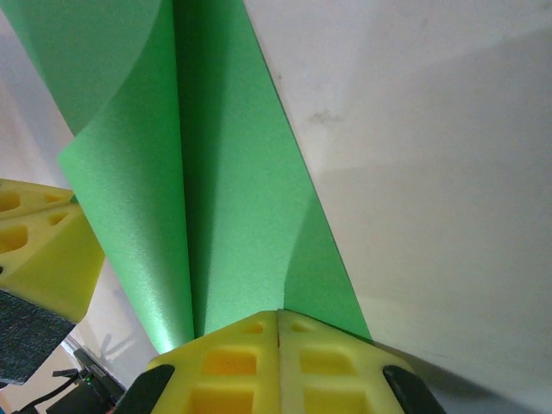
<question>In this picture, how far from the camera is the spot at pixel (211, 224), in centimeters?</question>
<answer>9.2 centimeters</answer>
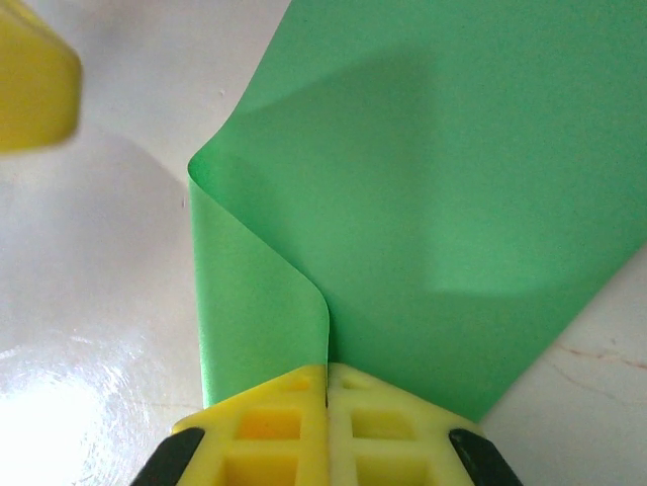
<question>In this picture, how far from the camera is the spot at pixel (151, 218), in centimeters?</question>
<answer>13.7 centimeters</answer>
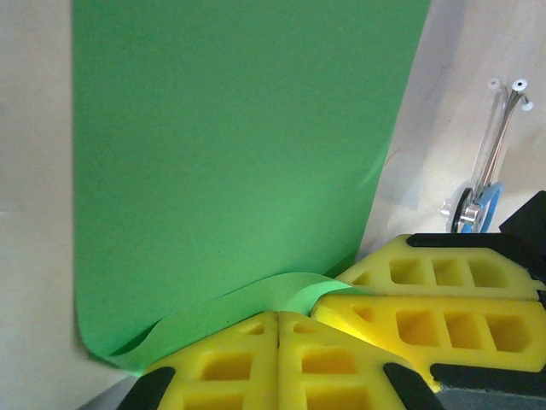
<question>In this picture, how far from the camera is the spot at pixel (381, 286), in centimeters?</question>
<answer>10.3 centimeters</answer>
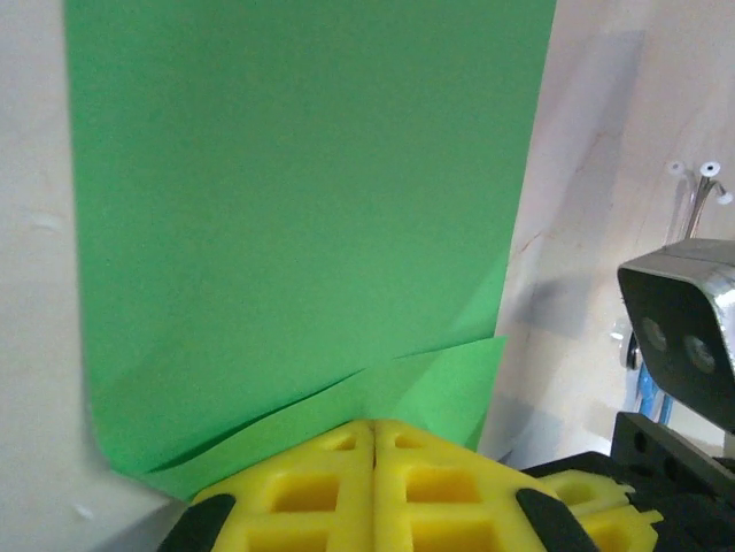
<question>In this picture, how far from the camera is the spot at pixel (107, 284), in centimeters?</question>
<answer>5.3 centimeters</answer>
